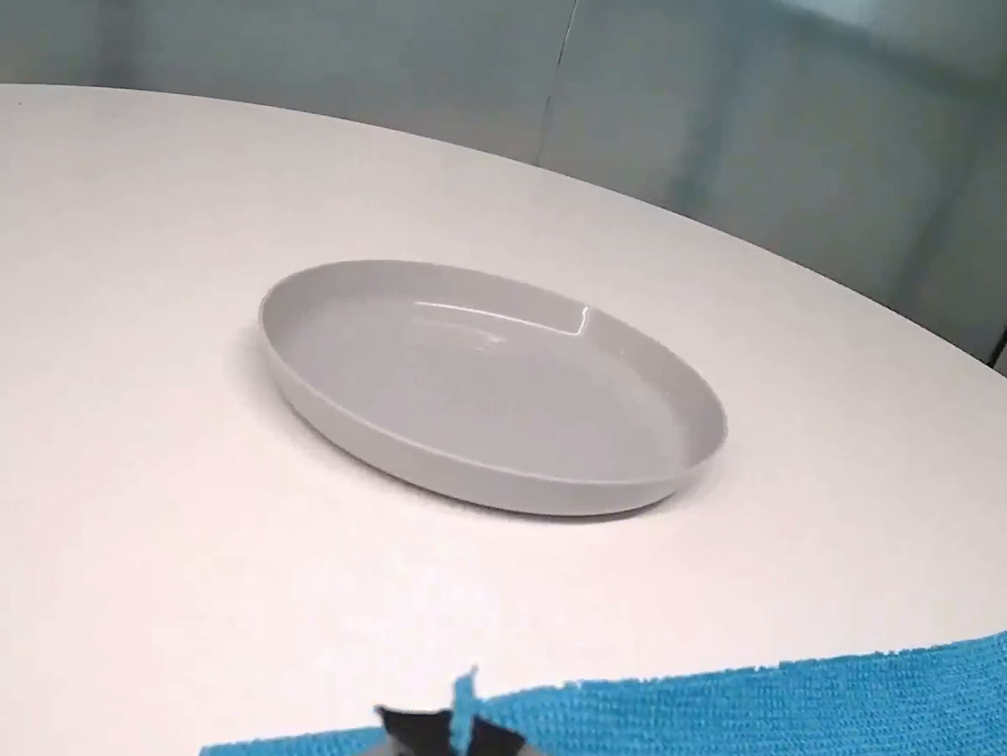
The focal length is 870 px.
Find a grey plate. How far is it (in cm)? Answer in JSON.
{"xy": [498, 391], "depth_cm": 35.4}
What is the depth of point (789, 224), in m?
1.27
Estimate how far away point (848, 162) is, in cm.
125.9
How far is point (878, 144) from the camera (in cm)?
126.4
